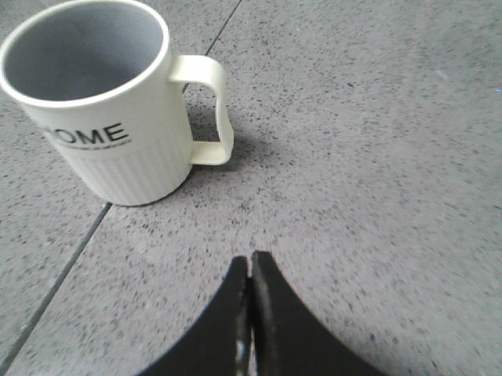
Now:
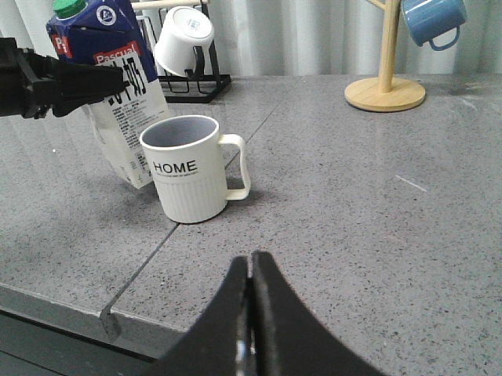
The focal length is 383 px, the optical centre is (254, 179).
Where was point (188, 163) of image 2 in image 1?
[107, 129]
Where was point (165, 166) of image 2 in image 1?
[59, 132]
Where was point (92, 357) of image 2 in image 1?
out of view
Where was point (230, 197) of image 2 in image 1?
[199, 158]
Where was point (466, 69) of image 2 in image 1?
out of view
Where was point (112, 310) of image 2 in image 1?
out of view
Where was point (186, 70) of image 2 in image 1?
out of view
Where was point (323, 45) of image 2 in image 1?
out of view
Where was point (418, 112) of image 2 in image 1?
out of view
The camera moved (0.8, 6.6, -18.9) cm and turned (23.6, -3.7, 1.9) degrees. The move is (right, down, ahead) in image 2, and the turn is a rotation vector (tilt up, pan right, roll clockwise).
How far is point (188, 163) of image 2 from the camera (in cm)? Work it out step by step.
Match in image 1: (107, 129)
Lens distortion: small
With the camera's turn undone = (107, 129) rotated by (-23.6, 3.7, -1.9) degrees = (132, 294)
Parallax in y = 294 − 163 = 131 px
Pixels from centre = 294 − 179 = 115 px
Depth = (focal length × move down − pixels from centre × move ahead) ÷ parallax = (383 × 6.6 − 115 × (-18.9)) ÷ 131 = (2527.8 − (-2173.5)) ÷ 131 = 4701.3 ÷ 131 = 35.9 cm
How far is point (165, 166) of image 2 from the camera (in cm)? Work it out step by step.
Match in image 1: (59, 132)
Lens distortion: small
With the camera's turn undone = (59, 132) rotated by (-23.6, 3.7, -1.9) degrees = (84, 299)
Parallax in y = 299 − 166 = 133 px
Pixels from centre = 299 − 179 = 120 px
Depth = (focal length × move down − pixels from centre × move ahead) ÷ parallax = (383 × 6.6 − 120 × (-18.9)) ÷ 133 = (2527.8 − (-2268)) ÷ 133 = 4795.8 ÷ 133 = 36.1 cm
